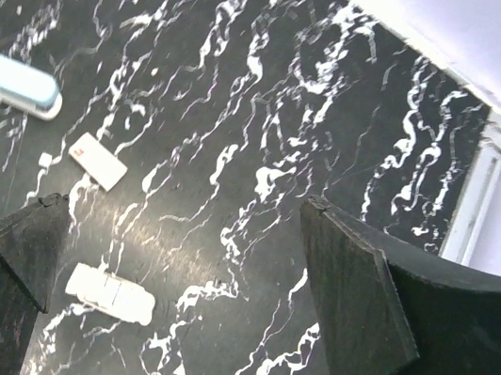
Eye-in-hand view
| the small white block near x=109, y=293 left-right relation to gripper | Left |
| axial distance tip to the small white block near x=109, y=293 | 6.4 centimeters |
